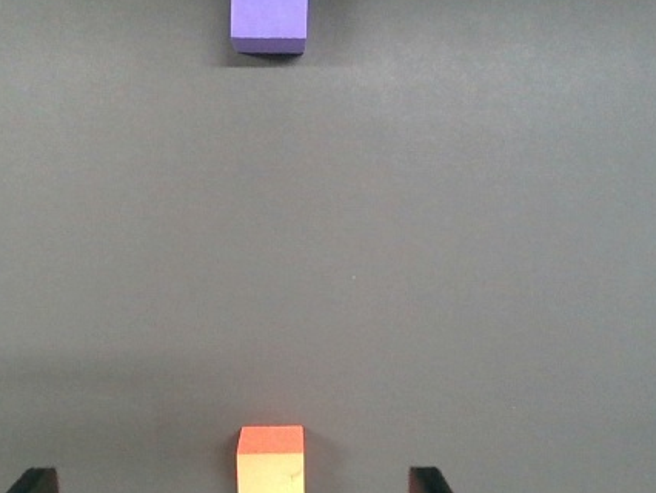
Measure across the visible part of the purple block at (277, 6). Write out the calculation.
True span ≈ 6.1 cm
Opposite edges: (231, 6), (307, 6)
Apparent span = 307 - 231 = 76 px
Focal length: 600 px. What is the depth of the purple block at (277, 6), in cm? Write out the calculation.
Distance = focal length · true span / apparent span = 600 · 6.1 / 76 = 48.2 cm
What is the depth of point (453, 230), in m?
0.551
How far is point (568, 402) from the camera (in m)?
0.571
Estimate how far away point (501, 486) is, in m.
0.587
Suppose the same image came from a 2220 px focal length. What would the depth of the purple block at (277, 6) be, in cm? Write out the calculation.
Distance = focal length · true span / apparent span = 2220 · 6.1 / 76 = 178.2 cm
